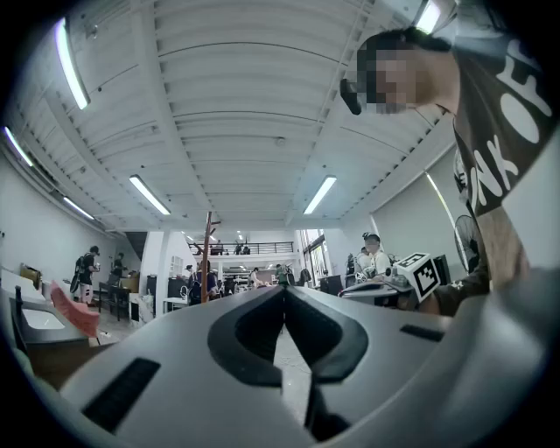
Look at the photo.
From the camera's viewpoint, the farther of pixel x=275, y=223 and pixel x=223, y=192 is pixel x=275, y=223.
Pixel x=161, y=208 sits 2.13m from the camera.
Relative to the camera, pixel x=303, y=207 sits at a depth of 3.40m.
From the viewpoint of this photo, pixel x=198, y=165 is 1.83m away.
From the viewpoint of this photo, pixel x=346, y=174 is 2.39m away.
The segment joining pixel x=198, y=165 and pixel x=346, y=174 has a length of 2.71m.
